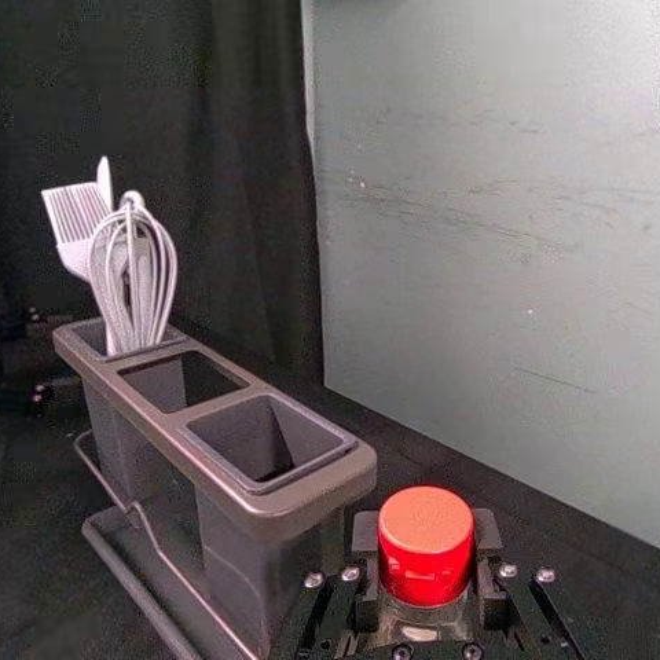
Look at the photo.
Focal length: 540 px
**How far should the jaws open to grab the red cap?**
2.5 centimeters

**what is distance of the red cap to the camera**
13.8 centimeters

